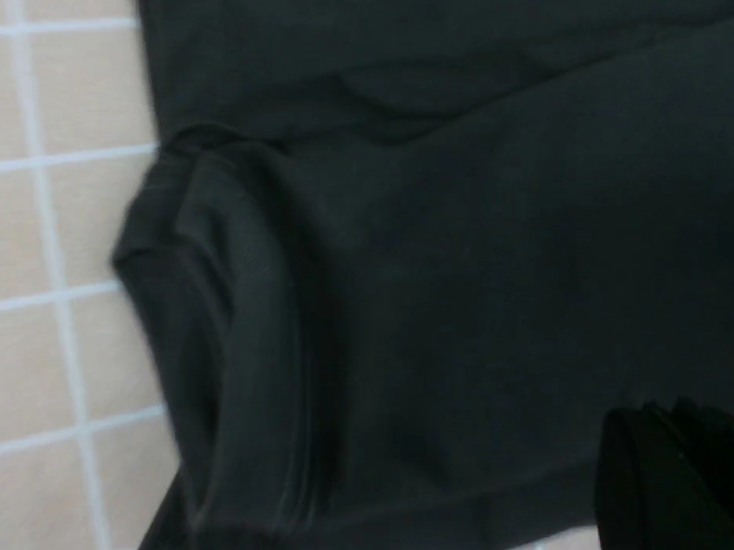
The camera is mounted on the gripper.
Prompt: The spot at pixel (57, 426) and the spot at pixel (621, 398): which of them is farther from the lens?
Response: The spot at pixel (621, 398).

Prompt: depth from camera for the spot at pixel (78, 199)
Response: 21.6 centimetres.

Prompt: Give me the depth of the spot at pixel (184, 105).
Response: 22.0 centimetres.

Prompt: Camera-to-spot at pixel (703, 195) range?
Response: 26.7 centimetres.

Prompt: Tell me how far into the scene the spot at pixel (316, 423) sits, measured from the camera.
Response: 22.5 centimetres.

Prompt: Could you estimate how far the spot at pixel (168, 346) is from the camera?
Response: 21.3 centimetres.

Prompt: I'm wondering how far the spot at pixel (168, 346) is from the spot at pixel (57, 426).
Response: 3.7 centimetres.

